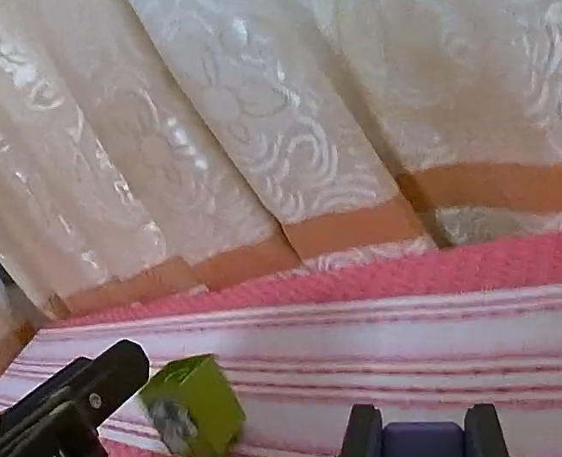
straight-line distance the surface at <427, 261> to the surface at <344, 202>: 0.06 m
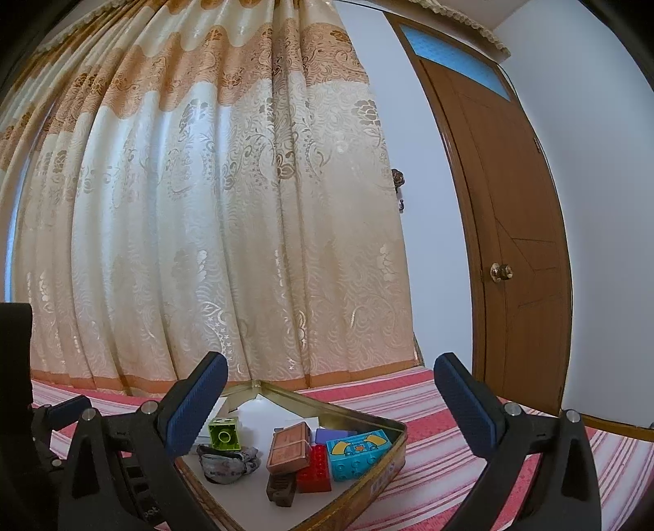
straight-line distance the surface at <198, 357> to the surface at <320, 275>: 0.29 m
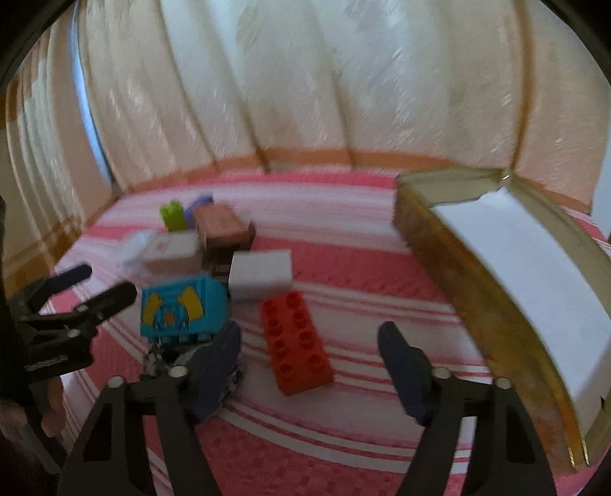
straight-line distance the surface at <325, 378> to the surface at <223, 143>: 0.38 m
